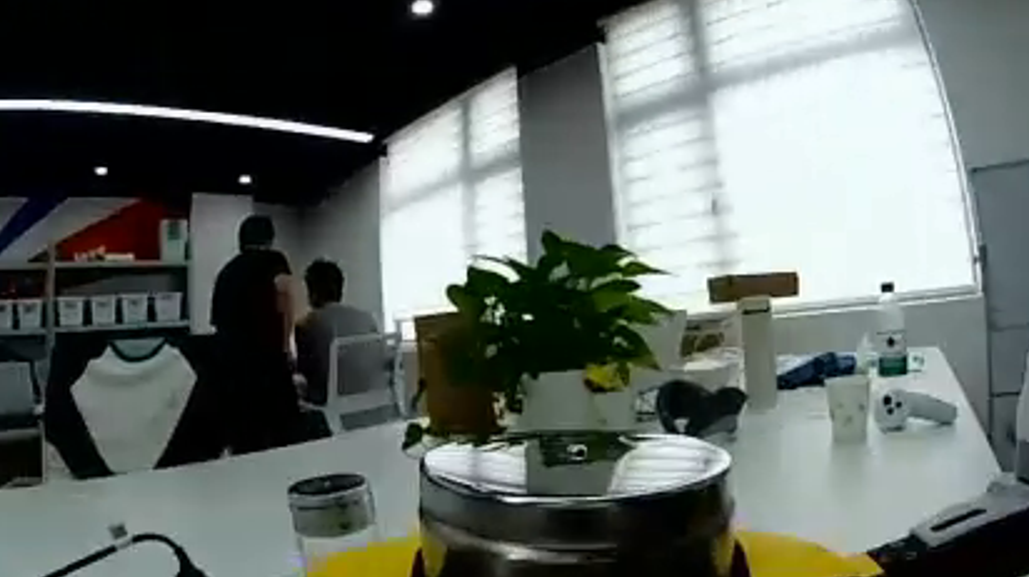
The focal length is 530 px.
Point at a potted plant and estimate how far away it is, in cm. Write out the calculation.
Location: (553, 338)
Edge pixels: (465, 330), (640, 330)
Size in the image = 640 - 465 = 175 px
Actual size ≈ 30.7 cm
Distance = focal length × actual size / size in the image = 530 × 30.7 / 175 = 93.0 cm
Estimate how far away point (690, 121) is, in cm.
248.5
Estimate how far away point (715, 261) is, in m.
2.43
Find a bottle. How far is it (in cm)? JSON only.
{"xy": [885, 318], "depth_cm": 92.4}
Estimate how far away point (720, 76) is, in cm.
236.5
